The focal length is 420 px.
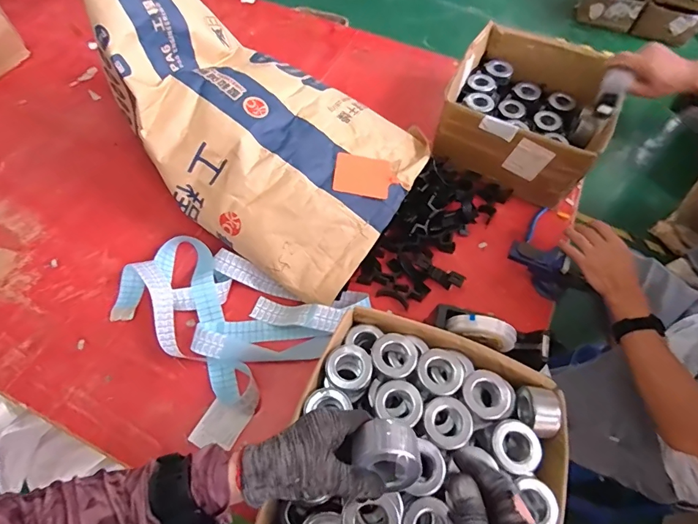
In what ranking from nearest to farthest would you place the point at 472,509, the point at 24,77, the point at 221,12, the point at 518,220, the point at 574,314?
the point at 472,509, the point at 518,220, the point at 24,77, the point at 221,12, the point at 574,314

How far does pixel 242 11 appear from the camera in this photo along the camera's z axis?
4.169ft

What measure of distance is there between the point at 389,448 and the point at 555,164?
26.94 inches

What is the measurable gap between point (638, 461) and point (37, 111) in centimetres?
150.2

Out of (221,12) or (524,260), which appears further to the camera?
(221,12)

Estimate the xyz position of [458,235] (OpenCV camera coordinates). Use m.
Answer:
(0.234, -0.057, 0.889)

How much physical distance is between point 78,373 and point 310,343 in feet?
1.33

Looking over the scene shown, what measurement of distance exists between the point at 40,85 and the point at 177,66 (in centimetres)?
55.2

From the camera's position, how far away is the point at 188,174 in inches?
29.77

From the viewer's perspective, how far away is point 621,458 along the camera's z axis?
0.78 m

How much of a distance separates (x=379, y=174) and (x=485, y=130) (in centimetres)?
24.4

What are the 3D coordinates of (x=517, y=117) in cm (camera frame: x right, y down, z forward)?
(38.9, -33.3, 96.2)

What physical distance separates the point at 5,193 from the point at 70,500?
0.82m

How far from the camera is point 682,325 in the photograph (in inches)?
33.71

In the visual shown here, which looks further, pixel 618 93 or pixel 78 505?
pixel 618 93

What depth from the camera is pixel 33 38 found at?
3.826ft

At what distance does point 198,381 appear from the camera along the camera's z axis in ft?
2.38

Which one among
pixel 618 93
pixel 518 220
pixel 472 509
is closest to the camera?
pixel 472 509

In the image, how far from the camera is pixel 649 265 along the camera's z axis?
40.14 inches

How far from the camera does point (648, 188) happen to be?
192.1 cm

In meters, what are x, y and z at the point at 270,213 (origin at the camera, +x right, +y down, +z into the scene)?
(-0.139, -0.085, 0.739)

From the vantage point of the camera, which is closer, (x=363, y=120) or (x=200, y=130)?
(x=200, y=130)

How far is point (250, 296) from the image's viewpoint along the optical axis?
81.1cm
